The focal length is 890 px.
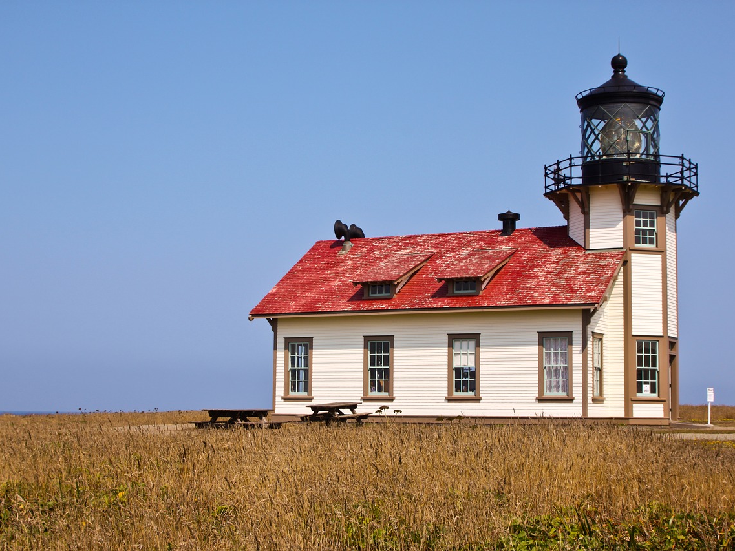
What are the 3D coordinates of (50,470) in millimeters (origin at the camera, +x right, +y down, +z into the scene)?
(-4120, 2540, 11564)

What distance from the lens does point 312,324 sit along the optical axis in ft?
85.6

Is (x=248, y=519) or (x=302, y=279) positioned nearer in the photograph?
(x=248, y=519)

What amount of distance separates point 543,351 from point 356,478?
13.8 metres

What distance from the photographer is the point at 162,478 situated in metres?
10.5

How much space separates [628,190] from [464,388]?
7.00 m

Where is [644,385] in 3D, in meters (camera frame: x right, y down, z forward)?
(7.43, 2.95, 23.80)

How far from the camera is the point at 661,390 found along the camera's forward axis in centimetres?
2370

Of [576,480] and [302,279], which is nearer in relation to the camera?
[576,480]

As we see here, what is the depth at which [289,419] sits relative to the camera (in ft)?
84.5

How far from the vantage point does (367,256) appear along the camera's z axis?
28.1 metres

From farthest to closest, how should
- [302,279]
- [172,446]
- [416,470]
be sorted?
[302,279] → [172,446] → [416,470]

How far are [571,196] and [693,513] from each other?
58.4 ft

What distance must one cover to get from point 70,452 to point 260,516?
5410mm

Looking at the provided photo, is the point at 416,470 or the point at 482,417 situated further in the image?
the point at 482,417

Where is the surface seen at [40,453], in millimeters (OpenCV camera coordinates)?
(-4750, 2591, 12910)

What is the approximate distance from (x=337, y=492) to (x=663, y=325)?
17.0m

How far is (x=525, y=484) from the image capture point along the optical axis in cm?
945

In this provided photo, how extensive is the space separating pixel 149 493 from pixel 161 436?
5157 mm

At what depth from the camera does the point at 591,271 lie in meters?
23.4

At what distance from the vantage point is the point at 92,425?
20745 mm

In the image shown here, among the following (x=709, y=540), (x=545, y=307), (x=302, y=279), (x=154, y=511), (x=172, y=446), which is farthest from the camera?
(x=302, y=279)

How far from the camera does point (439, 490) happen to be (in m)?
9.21
